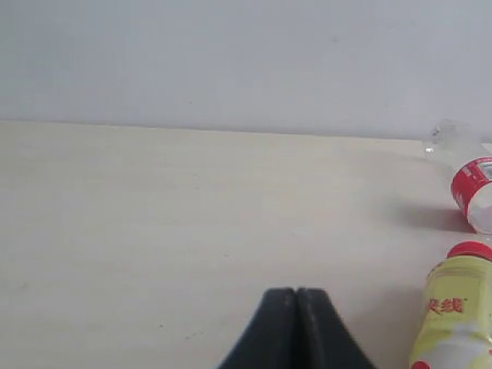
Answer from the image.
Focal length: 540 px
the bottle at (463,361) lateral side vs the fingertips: Right.
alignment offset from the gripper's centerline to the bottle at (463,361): 0.09 meters right; 0.13 meters down.
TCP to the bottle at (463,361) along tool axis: 0.15 meters.
